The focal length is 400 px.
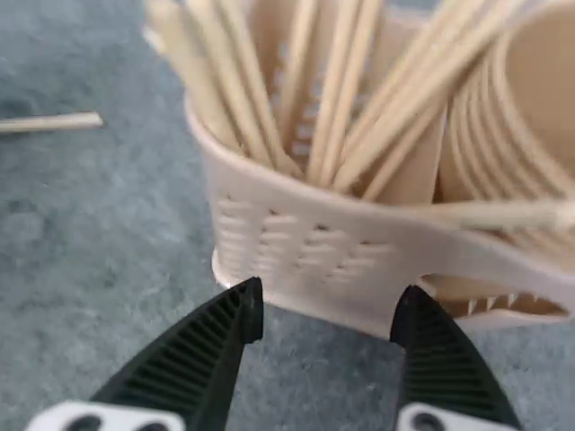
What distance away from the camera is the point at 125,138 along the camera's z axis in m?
0.263

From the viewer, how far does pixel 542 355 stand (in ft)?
0.819

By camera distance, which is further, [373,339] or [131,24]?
[131,24]

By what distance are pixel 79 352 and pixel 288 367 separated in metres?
0.112

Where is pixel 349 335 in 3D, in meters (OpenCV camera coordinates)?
(0.032, 0.069, 0.236)

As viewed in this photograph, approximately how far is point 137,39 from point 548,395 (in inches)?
14.01

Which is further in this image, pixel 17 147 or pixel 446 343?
pixel 17 147

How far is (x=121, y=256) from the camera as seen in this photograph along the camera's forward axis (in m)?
0.235

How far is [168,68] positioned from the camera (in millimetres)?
286

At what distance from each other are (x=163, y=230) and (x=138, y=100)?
96 millimetres

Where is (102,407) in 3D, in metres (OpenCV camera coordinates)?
(-0.035, 0.035, 0.074)

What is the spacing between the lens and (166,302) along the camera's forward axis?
0.753 ft

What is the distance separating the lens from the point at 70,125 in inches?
10.30

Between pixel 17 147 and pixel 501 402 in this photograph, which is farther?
pixel 17 147

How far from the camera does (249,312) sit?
0.397 feet

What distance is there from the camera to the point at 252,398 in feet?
0.715
